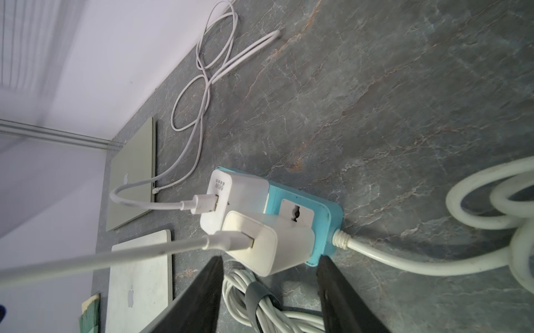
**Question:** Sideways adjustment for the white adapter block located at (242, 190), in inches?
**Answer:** 0.9 left

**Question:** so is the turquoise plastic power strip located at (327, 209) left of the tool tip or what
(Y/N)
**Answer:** N

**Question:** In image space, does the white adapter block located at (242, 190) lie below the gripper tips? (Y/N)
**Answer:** N

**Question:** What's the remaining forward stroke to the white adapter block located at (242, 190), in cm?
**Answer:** 6.7

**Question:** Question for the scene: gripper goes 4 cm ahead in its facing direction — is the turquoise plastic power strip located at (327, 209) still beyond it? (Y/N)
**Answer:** Y

